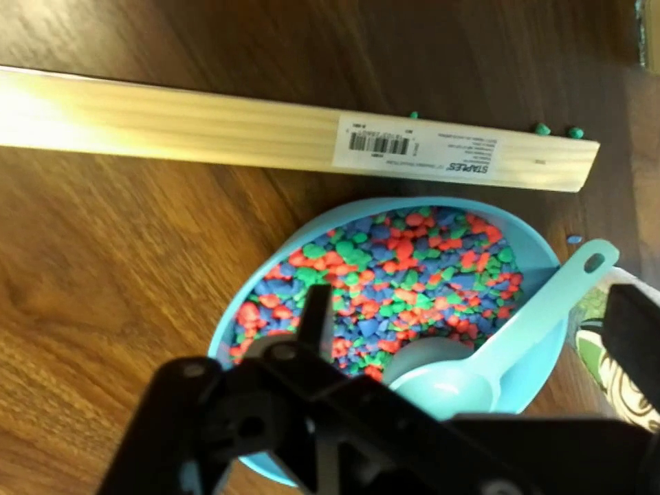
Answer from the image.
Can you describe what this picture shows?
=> A black gripper is over a light blue bowl of red, green and blue pebbles with a teal scoop in it, on a wooden surface beside a long strip of pale wood.
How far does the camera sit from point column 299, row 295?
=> 22.1 cm
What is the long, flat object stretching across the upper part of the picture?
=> A wooden ruler or strip
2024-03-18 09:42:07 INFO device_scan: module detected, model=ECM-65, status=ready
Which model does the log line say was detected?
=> ECM-65
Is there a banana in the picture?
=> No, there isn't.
